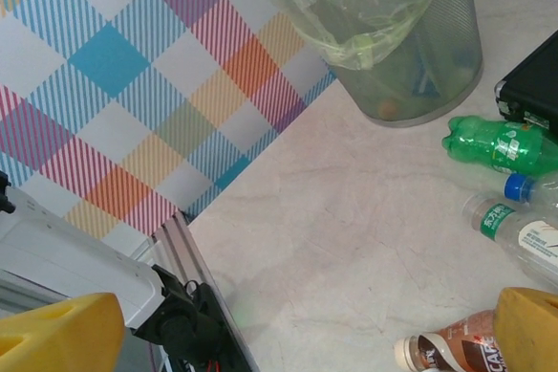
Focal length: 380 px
(1) What's the distance between the gripper's fingertips and the brown bottle at (x=459, y=355) (centimetres)? Round it.
Solution: It measures 31 centimeters.
